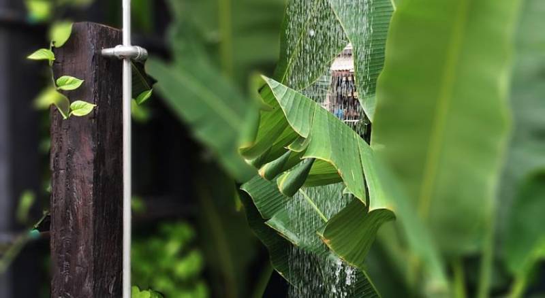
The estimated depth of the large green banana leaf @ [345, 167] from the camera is 249 cm.
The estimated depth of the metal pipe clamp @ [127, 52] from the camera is 266 cm.
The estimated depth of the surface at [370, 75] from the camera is 271 cm.
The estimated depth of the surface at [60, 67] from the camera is 273 cm.
